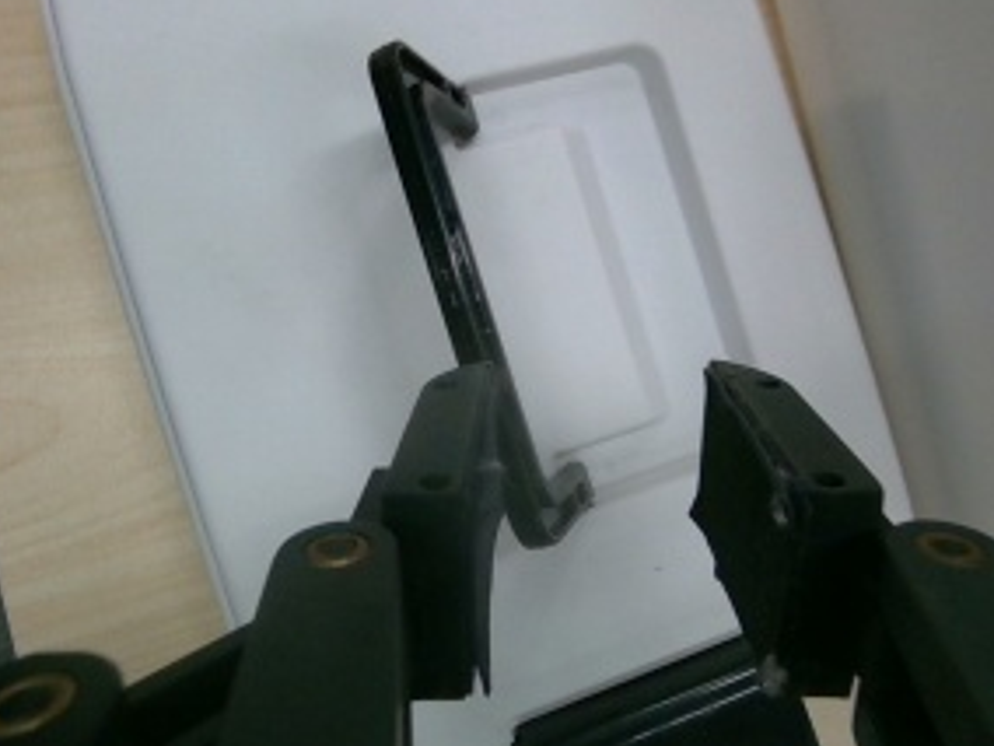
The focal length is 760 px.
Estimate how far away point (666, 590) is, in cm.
19.3
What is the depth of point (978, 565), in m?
0.068
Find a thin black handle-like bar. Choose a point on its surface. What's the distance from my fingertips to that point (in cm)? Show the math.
Where the fingertips would meet: at (593, 429), depth ≈ 11.4 cm
Thin black handle-like bar: at (421, 103), depth ≈ 15.8 cm
Forward = object depth - fingertip depth = 15.8 - 11.4 = 4.4 cm
Right of the fingertips ≈ -3.2 cm
Down from the fingertips ≈ -6.5 cm
Straight-line distance = √(forward² + right² + down²) = √(4.4² + (-3.2)² + (-6.5)²) = 8.5 cm
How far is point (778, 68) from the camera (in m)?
0.227
